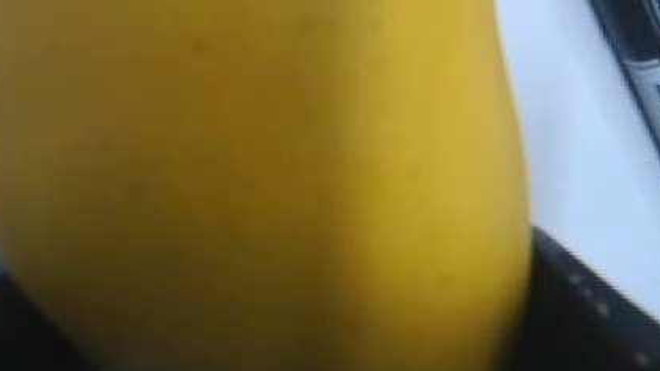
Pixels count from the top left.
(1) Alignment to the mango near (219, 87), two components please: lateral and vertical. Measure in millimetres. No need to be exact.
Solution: 7 to the left / 48 up
